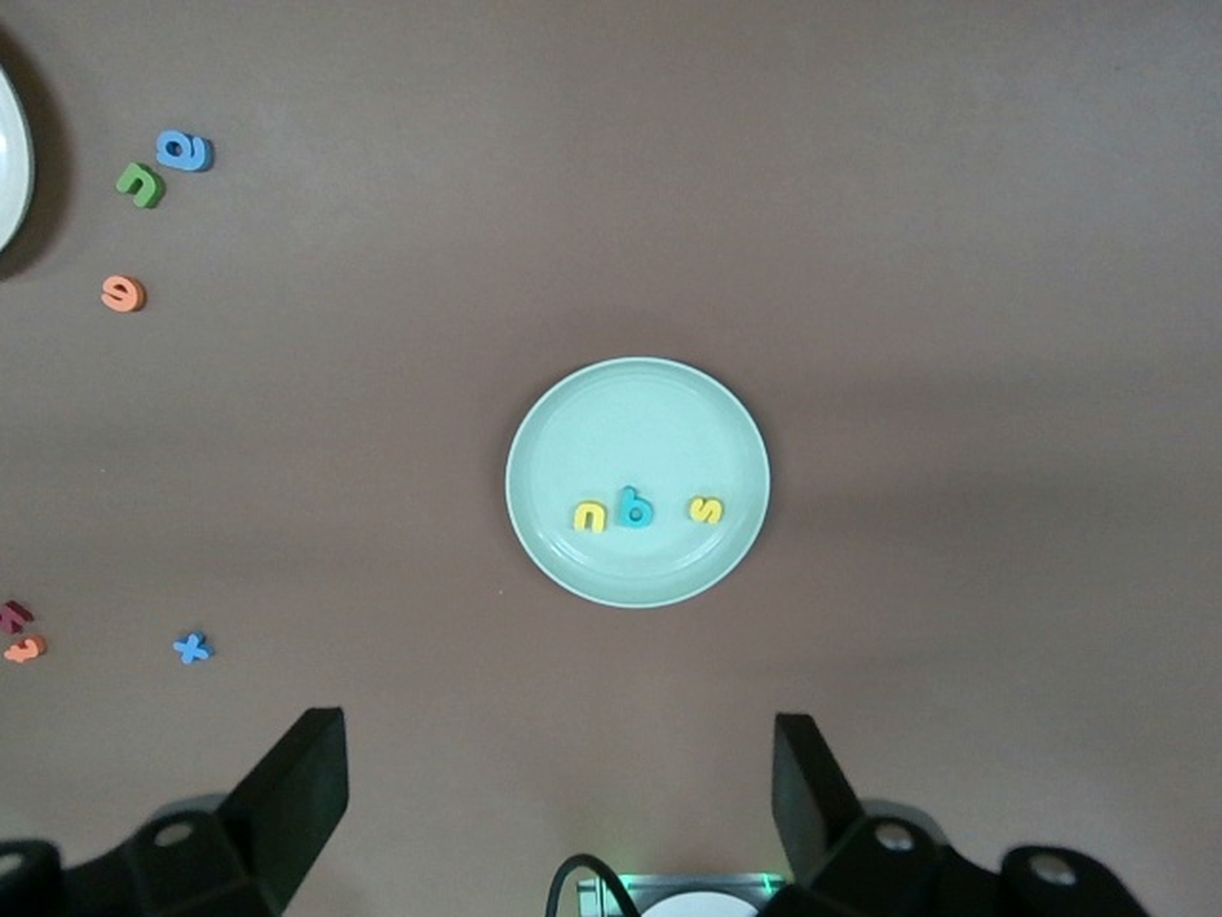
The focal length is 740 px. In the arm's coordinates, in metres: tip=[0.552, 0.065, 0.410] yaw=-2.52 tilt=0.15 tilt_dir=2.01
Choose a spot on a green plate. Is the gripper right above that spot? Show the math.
Green plate: at (631, 409)
Going straight down, the gripper lands at: (610, 398)
Gap right in the picture ~ 0.015 m
Gap up in the picture ~ -0.008 m
Picture right, in the arm's axes = (cos(yaw), sin(yaw)) = (cos(-2.52), sin(-2.52)) = (-0.813, -0.582)
Picture up, in the arm's axes = (-sin(yaw), cos(yaw)) = (0.582, -0.813)
Move = gap right * picture right + gap up * picture up = 0.015 * (-0.813, -0.582) + (-0.008) * (0.582, -0.813) = (-0.017, -0.002) m
Goal = tip + move = (0.552, 0.065) + (-0.017, -0.002) = (0.535, 0.063) m
Distance to move = sqrt((-0.017)**2 + (-0.002)**2) = 0.017 m
Lined up (within 0.02 m)? 0.017 < 0.02, so yes
